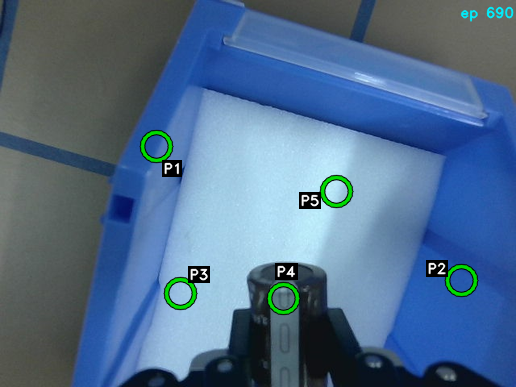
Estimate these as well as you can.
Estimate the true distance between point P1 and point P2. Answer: Roughly 20.7 centimeters
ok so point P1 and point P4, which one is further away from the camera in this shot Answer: Point P1
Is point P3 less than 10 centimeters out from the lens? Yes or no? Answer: No
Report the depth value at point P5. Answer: Roughly 27.7 centimeters
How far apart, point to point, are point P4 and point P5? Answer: Roughly 15.6 centimeters
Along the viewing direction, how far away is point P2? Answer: Roughly 24.1 centimeters
